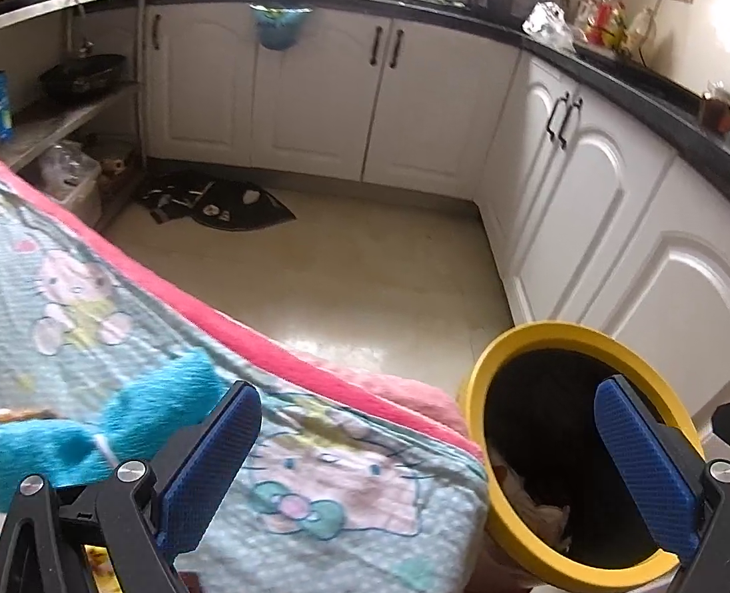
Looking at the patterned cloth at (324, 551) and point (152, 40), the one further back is point (152, 40).
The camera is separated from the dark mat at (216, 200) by 134.7 cm.
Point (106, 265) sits 29.4 cm from the camera.
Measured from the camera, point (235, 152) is 136.1 cm away.
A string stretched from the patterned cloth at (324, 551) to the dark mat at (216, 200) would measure 134.9 cm.
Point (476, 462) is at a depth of 23.3 cm.
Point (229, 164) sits 139.2 cm from the camera.
